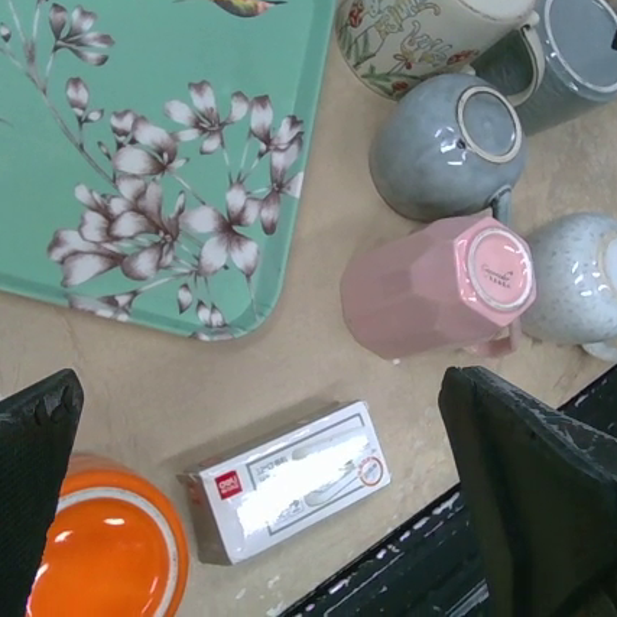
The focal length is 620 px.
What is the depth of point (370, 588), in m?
0.39
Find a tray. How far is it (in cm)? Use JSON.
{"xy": [83, 182], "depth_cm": 36.2}
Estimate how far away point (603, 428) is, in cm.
50.4
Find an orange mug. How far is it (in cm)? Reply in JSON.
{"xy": [111, 570], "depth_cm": 25.6}
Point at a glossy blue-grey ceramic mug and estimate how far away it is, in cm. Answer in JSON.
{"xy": [448, 150], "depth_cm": 39.0}
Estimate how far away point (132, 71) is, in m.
0.39
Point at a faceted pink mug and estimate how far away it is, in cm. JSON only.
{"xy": [435, 291], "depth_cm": 34.6}
